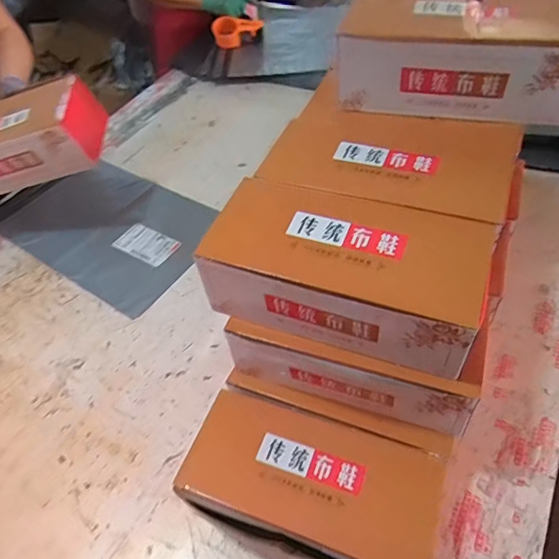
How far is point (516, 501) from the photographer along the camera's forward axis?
2.062 ft

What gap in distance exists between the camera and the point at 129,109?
4.426 feet

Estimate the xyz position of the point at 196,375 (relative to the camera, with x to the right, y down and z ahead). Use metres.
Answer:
(-0.137, 0.158, 0.794)

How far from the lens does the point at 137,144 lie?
1247 millimetres

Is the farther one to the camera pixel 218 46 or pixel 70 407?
pixel 218 46

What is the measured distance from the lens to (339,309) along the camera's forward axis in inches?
19.33

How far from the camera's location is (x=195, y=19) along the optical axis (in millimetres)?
1387

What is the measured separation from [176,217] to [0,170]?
0.333 meters

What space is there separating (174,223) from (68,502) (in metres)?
0.553

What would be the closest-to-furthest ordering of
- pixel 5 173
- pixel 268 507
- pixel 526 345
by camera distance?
pixel 268 507 < pixel 526 345 < pixel 5 173

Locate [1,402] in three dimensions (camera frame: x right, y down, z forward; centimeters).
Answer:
(-44.8, 19.7, 77.6)

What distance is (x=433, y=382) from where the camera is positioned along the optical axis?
51.6cm

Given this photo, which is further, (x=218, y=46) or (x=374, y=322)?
(x=218, y=46)

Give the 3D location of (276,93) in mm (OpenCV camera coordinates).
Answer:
(-7, -515, 1333)

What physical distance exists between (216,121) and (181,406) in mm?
819

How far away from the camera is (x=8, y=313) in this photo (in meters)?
0.908

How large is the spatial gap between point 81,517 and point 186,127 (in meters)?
0.957

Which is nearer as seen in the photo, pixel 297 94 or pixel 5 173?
pixel 5 173

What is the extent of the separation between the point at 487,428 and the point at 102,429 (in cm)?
57.2

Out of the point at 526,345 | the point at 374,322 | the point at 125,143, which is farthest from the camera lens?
the point at 125,143

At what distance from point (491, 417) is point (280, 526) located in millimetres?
360

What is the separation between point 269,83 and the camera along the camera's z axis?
4.395ft

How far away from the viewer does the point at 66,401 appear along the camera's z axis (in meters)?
0.776
